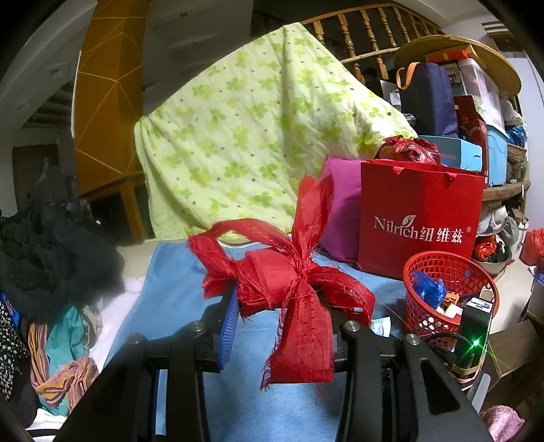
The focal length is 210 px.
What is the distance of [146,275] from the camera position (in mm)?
703

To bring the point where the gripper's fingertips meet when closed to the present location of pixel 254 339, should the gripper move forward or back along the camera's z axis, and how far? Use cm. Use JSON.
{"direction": "forward", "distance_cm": 28.8}

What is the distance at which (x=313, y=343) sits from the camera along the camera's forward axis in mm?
71

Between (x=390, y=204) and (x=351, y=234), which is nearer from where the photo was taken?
(x=390, y=204)

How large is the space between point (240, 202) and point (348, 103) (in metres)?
0.742

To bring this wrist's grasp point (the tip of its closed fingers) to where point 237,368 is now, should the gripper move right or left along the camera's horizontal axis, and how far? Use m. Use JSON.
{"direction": "left", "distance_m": 0.067}

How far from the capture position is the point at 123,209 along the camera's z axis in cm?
92.8

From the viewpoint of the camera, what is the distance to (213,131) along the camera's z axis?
1.057 metres

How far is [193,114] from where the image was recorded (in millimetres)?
1020

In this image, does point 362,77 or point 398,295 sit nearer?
point 398,295

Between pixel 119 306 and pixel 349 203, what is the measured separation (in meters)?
0.873

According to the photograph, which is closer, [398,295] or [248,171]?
[398,295]

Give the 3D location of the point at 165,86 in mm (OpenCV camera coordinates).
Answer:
(-1899, -2631, 2690)

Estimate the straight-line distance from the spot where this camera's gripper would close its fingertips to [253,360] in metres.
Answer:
0.324

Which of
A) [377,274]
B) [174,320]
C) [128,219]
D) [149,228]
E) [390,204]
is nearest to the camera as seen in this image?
[390,204]

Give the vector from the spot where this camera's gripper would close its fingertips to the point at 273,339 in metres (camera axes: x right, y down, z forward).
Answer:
(0.006, 0.196, 0.281)

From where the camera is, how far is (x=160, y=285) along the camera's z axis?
0.664 metres

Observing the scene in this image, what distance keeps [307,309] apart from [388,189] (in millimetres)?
457

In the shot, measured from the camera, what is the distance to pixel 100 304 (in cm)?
54.4

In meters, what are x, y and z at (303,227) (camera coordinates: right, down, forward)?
(0.022, -0.004, 0.140)

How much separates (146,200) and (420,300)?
132.8 cm

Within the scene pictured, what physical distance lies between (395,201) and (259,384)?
488mm

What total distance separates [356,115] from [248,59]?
814mm

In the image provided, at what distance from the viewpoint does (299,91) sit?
34.60 inches

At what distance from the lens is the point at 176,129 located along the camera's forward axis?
1024 mm

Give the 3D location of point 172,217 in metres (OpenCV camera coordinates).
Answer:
(-0.583, -0.092, 1.135)

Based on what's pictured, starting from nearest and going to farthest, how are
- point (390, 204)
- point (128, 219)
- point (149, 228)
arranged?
1. point (390, 204)
2. point (128, 219)
3. point (149, 228)
